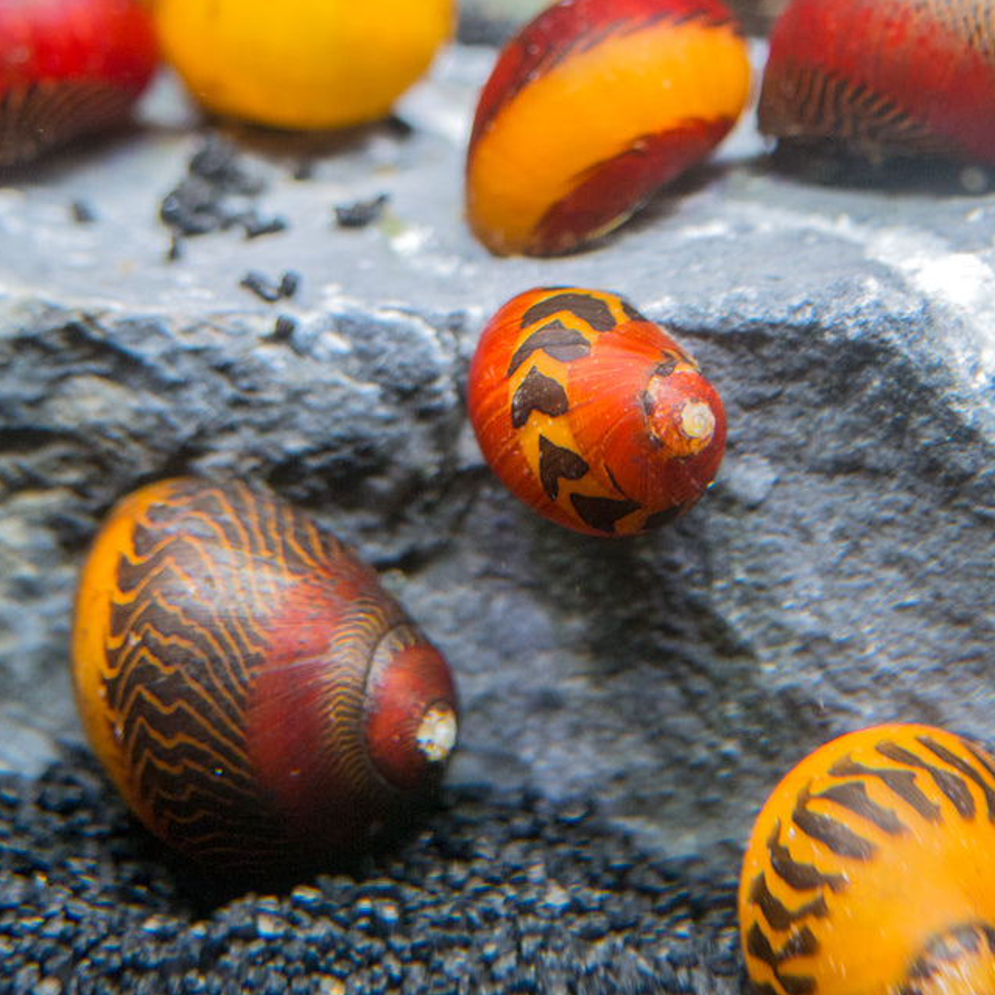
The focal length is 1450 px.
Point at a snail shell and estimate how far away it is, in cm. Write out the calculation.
Location: (254, 681)
Opposite edges: (108, 519), (388, 827)
Apparent span = sqrt((388 - 108)^2 + (827 - 519)^2) = 416 px
Physical span ≈ 2.0 cm
Distance = focal length * physical span / apparent span = 1450 * 2.0 / 416 = 7.0 cm
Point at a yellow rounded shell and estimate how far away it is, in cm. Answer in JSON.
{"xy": [309, 13], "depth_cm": 8.7}
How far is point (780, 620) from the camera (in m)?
0.074
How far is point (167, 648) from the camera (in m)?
0.068
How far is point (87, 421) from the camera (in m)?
0.077
